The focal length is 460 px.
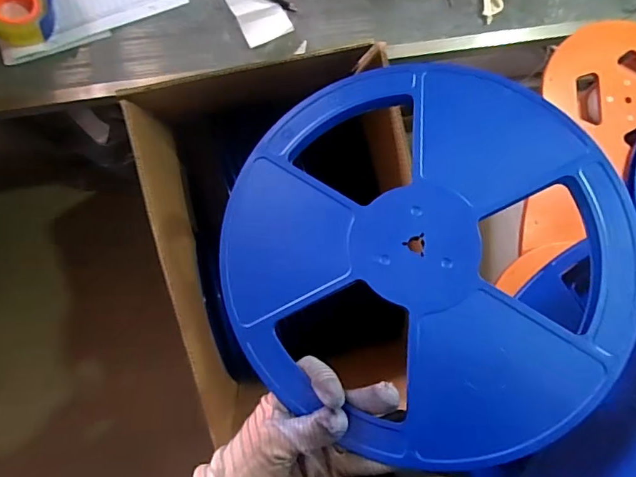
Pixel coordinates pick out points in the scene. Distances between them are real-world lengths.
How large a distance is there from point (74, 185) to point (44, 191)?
7.2 cm

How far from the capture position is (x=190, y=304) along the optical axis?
679 millimetres

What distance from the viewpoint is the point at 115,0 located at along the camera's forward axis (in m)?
0.81

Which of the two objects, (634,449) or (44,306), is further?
(44,306)

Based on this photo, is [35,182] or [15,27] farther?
[35,182]

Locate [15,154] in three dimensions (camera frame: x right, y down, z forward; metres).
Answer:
(-0.693, -0.192, 1.032)

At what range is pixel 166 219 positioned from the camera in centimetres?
66.0

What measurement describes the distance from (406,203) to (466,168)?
5.7cm

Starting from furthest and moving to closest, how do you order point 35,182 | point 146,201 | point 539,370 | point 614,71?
1. point 35,182
2. point 614,71
3. point 146,201
4. point 539,370

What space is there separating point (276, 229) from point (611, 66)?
2.166 feet

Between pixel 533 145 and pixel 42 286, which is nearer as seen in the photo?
pixel 533 145

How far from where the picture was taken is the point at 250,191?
0.41 m

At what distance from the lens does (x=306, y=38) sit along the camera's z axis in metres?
0.81

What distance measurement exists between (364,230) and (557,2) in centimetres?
75.0

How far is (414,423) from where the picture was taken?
0.35 meters

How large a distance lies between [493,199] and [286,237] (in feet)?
0.57

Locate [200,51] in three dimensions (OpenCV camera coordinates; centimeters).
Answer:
(-21.5, -34.1, 82.0)

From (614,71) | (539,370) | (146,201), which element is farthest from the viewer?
(614,71)

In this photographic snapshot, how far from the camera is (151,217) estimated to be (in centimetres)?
61.5

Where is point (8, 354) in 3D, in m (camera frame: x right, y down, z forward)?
(-0.802, 0.300, 1.197)

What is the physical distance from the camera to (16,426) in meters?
1.20

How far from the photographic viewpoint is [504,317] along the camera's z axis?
1.154 feet

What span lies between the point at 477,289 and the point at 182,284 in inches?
17.79
